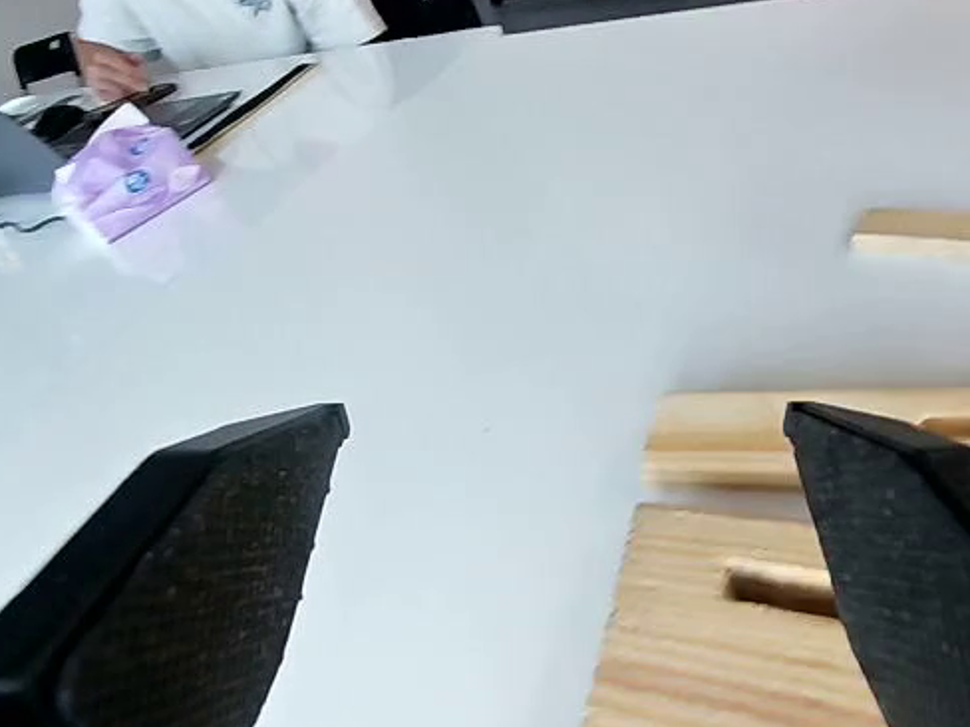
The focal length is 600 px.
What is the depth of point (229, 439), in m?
0.073
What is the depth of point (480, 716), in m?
0.199
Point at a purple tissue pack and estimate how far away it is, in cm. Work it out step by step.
Location: (134, 169)
Edges: (74, 220), (177, 135)
Apparent size = sqrt((177 - 74)^2 + (220 - 135)^2) = 134 px
True size: about 12.1 cm
Depth = focal length * true size / apparent size = 600 * 12.1 / 134 = 54.2 cm
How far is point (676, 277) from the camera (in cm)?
32.0
